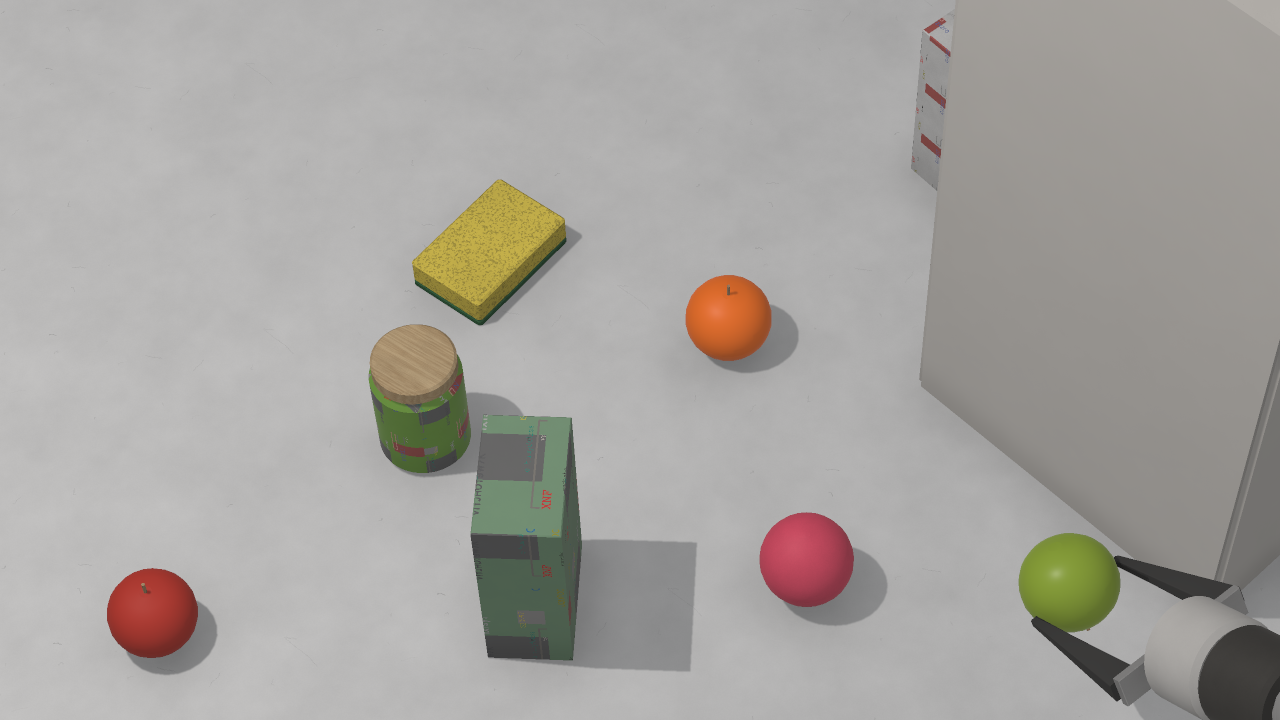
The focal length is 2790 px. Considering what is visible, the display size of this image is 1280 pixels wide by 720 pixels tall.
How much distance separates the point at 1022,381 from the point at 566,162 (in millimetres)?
452

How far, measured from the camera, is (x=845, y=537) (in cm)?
195.9

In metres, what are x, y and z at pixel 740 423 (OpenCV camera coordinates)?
(0.075, 0.047, 2.080)

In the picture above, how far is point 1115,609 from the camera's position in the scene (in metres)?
1.98

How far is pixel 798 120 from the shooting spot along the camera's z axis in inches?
88.56

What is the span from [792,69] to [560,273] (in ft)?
0.91

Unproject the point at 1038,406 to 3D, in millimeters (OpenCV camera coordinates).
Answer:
(283, 33, 1978)

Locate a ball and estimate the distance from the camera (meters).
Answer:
(806, 559), 1.937 meters

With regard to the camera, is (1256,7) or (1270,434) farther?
(1270,434)

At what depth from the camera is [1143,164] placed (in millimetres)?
1703

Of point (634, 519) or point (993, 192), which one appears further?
point (634, 519)

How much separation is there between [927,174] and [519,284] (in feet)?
1.10

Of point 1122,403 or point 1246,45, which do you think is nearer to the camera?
point 1246,45

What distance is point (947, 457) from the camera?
205.8 centimetres

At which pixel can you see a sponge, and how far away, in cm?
(489, 252), 214.3 cm

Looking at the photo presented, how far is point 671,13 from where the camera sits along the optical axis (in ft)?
7.61

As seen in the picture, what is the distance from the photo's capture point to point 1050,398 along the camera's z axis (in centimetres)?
195.8

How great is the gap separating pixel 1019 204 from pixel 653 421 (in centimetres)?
37.3

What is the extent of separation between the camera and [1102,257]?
5.905 feet
